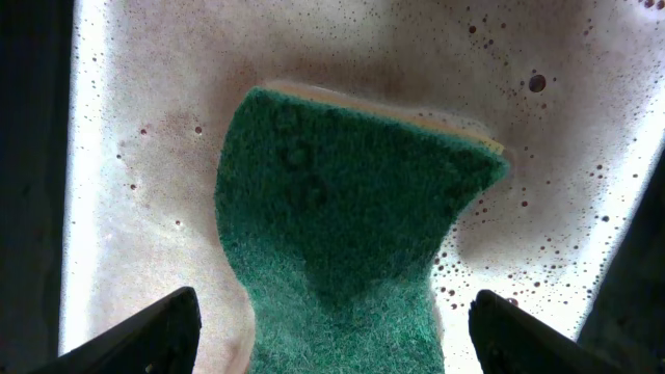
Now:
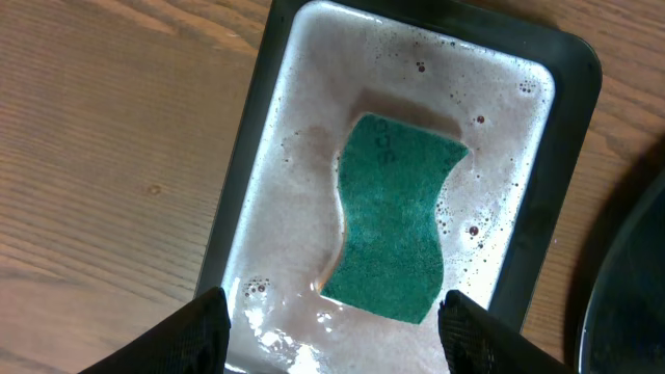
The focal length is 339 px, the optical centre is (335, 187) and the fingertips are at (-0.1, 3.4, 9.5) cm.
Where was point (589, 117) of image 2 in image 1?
out of view
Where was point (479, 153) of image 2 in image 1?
[529, 157]
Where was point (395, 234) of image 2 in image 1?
[339, 350]
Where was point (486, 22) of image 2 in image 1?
out of view
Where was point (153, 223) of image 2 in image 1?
out of view
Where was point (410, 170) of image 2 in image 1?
[366, 221]
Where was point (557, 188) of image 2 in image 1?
out of view
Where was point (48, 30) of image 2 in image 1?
out of view
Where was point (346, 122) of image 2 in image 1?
[234, 101]
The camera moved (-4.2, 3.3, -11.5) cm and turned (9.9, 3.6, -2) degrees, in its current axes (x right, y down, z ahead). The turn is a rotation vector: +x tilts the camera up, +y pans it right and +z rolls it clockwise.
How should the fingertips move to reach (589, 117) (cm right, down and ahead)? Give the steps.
Same point in image 1: out of view, so can't triangulate
Depth ~ 19.5 cm
Right of the camera ~ 14.8 cm
Down from the camera ~ -4.1 cm
Offset = (right, down, depth) - fingertips = (14.8, -4.1, 19.5) - (-0.1, 3.4, 9.5) = (14.9, -7.5, 10.0) cm
Is that point where the fingertips would close? no
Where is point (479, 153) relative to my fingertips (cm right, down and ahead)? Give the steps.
Same point in image 1: (529, 157)
Lens distortion: small
With the camera's turn undone = (529, 157) rotated by (-9.9, -3.6, 2) degrees = (502, 222)
Disparity in y = 222 - 153 = 69 px
Pixels from centre = 222 - 187 = 35 px
Depth = (focal length * move down - pixels from centre * move ahead) / disparity = (339 * 3.3 - 35 * (-11.5)) / 69 = (1118.7 - (-402.5)) / 69 = 1521.2 / 69 = 22.0 cm
Right of the camera = (x - centre x) * depth / focal length = (479 - 335) * 22.0 / 339 = 9.3 cm
Down from the camera = (y - centre y) * depth / focal length = (153 - 187) * 22.0 / 339 = -2.2 cm
Offset = (right, down, depth) - fingertips = (9.3, -2.2, 22.0) - (-0.1, 3.4, 9.5) = (9.4, -5.6, 12.5) cm
Is that point where the fingertips would close? no
